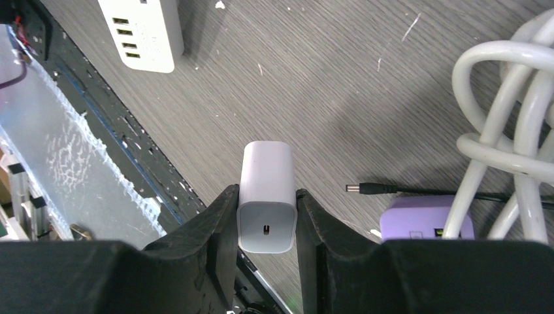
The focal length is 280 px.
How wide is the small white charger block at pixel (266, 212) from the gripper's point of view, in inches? 1.0 in
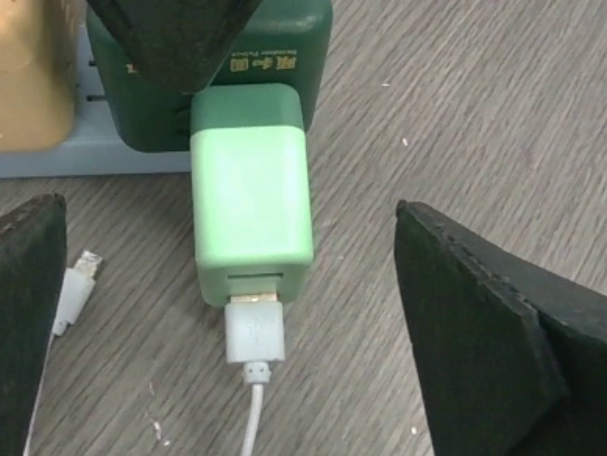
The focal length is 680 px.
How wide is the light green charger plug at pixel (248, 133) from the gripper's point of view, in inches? 1.0 in
